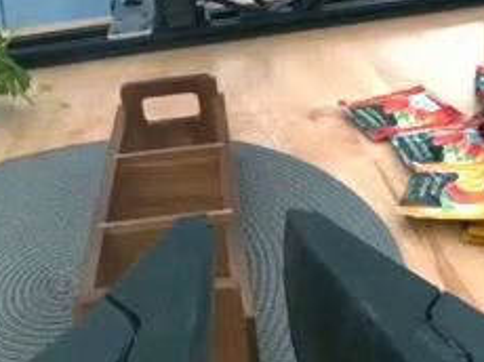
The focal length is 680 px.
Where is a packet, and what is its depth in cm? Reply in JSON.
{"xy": [390, 114], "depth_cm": 51.9}
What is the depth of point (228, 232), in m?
0.330
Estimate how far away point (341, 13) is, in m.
0.743
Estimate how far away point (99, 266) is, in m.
0.327
